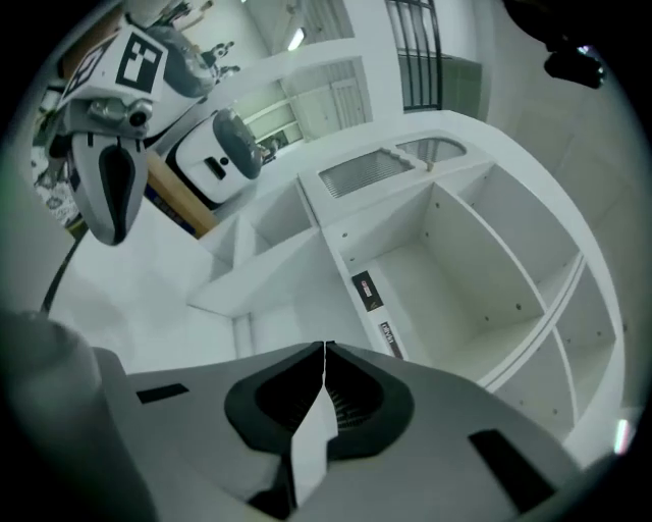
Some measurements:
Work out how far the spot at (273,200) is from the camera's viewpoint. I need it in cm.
52.0
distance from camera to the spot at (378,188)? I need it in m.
0.340
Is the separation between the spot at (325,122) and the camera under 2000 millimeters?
No
